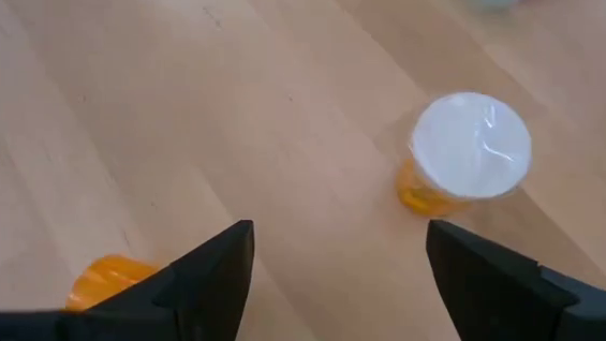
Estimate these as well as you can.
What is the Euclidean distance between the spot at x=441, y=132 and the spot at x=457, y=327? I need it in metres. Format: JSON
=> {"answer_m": 0.077}
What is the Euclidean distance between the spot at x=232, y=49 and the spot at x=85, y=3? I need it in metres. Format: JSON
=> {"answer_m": 0.124}
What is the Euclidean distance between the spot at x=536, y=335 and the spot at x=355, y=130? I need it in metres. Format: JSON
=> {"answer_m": 0.165}
